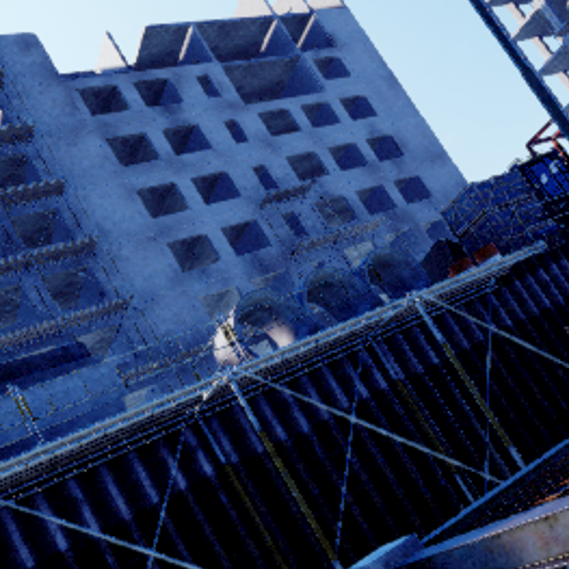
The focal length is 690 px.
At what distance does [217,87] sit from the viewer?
52.0 metres

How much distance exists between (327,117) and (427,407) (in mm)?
46586

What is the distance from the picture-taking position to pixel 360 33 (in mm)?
62897

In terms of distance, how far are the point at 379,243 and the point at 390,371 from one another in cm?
3802

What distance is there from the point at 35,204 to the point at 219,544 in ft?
112

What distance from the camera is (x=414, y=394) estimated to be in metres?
13.2

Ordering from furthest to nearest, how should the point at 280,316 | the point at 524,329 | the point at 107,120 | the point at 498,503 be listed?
the point at 107,120 > the point at 524,329 > the point at 280,316 > the point at 498,503

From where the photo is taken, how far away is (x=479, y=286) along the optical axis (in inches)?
616

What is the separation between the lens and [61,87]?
46056mm

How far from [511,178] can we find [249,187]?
97.8ft

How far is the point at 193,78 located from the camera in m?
51.5

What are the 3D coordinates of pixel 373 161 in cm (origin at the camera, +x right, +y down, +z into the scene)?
(670, -881, 5498)

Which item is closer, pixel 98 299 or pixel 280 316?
pixel 280 316

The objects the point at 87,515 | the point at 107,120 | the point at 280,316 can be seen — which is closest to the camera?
the point at 87,515

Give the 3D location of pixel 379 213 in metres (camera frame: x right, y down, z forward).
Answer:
(6.92, -4.75, 52.23)

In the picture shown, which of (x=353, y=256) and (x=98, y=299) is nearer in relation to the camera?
(x=98, y=299)

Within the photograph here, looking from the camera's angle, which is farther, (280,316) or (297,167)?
(297,167)

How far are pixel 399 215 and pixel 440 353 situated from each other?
39.7 metres

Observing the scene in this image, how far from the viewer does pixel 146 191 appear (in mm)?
45846

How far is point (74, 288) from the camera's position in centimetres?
4244

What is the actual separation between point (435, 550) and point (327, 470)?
5903mm

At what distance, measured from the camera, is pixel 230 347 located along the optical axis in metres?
13.2

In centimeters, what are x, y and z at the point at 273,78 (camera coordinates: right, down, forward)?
(-89, -1567, 5861)
